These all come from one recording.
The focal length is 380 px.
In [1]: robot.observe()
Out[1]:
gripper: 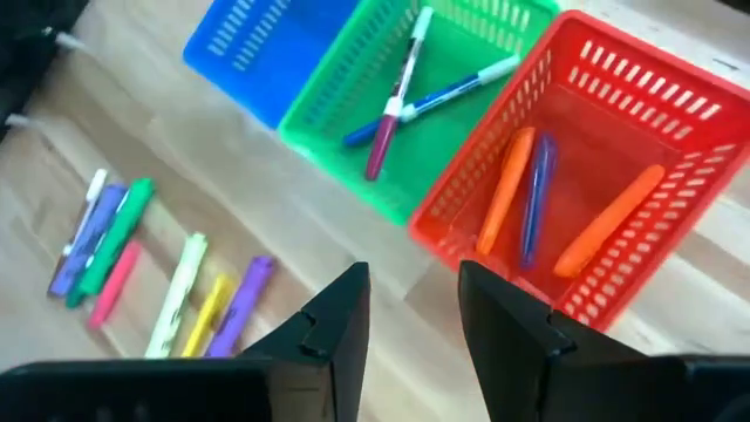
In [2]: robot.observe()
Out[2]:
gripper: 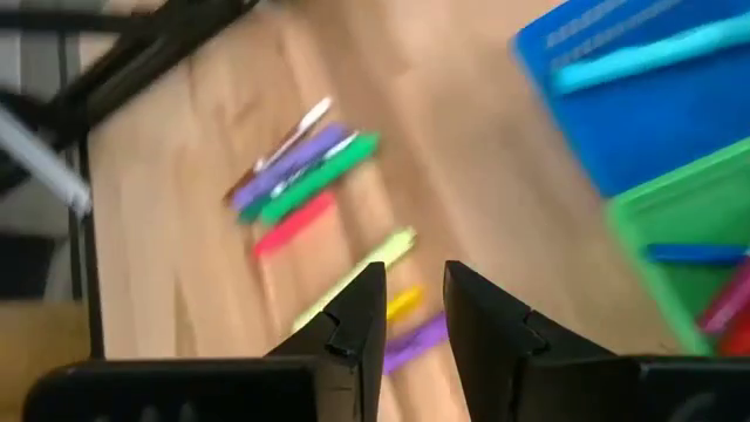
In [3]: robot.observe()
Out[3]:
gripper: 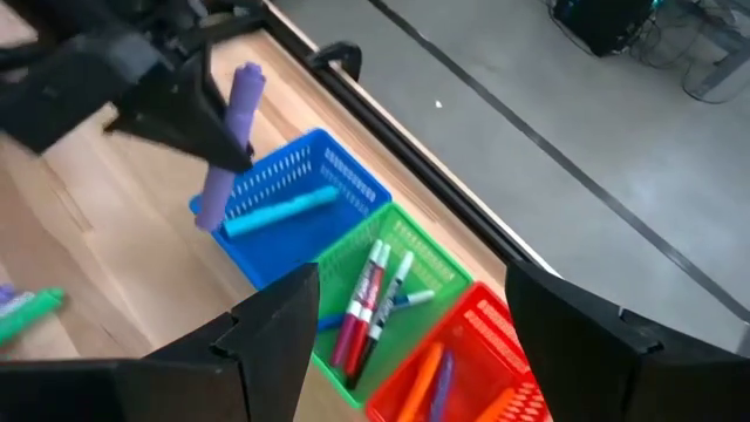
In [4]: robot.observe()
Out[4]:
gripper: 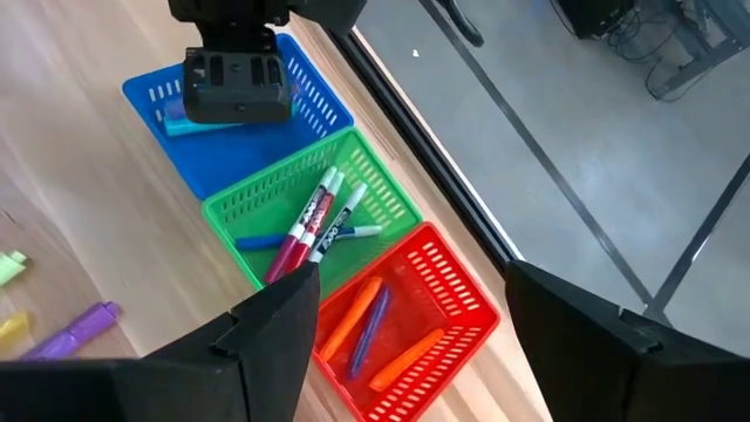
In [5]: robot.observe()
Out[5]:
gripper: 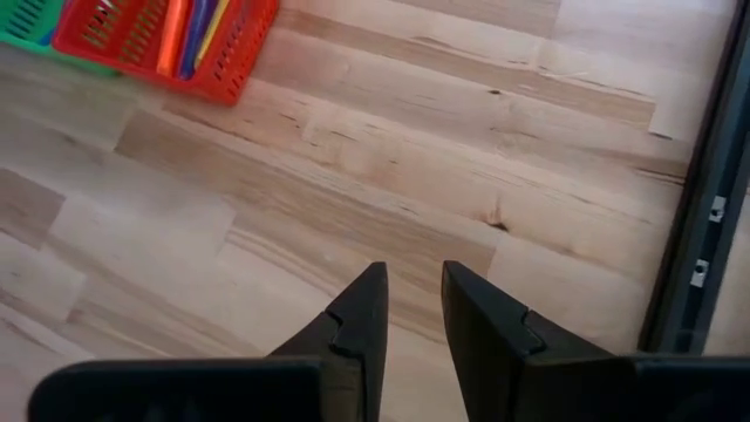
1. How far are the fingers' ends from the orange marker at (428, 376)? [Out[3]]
approximately 26.5 cm
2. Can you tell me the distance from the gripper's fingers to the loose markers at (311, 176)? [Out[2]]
approximately 22.9 cm
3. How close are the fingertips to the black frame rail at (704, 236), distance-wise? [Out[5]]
approximately 18.1 cm
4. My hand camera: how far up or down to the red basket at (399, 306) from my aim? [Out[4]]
15.7 cm down
